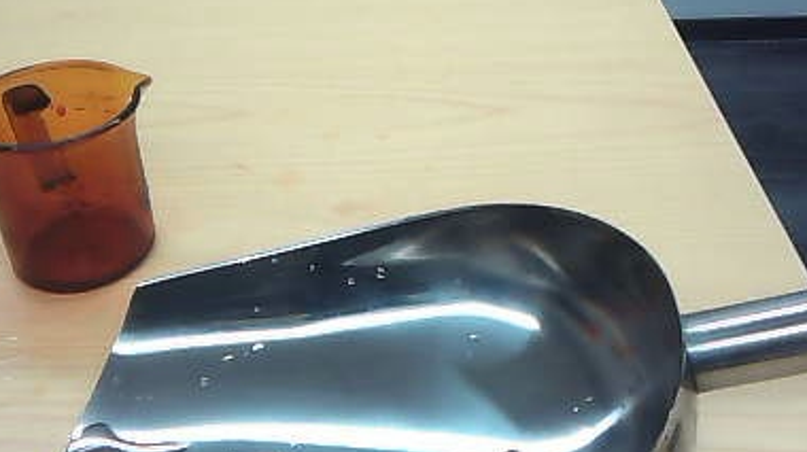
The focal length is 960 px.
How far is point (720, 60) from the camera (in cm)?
201.4
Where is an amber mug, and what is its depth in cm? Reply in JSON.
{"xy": [37, 153], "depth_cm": 29.5}
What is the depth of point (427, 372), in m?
0.26
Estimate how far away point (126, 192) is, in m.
0.32
